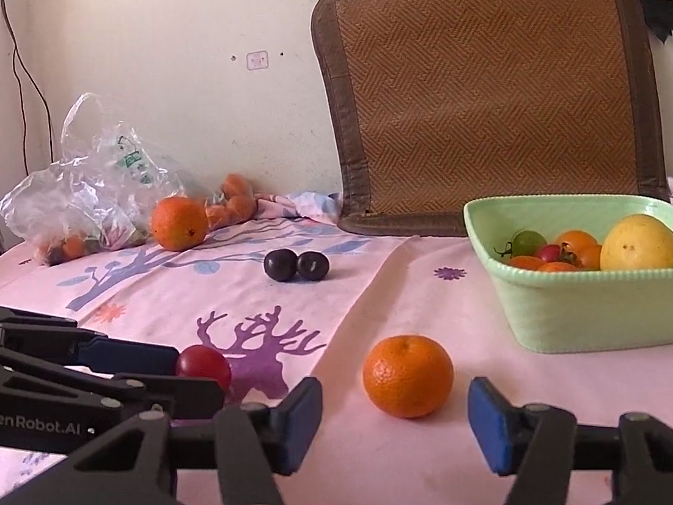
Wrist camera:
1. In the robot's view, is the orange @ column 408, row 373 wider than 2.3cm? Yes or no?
yes
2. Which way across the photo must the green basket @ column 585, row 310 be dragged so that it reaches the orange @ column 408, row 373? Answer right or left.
left
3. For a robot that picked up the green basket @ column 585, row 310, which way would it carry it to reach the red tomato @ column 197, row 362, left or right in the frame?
left
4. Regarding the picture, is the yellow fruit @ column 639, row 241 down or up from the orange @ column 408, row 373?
up
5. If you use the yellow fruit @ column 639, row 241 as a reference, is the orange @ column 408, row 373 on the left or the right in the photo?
left
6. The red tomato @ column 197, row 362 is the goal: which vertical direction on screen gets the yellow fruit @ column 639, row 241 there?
down
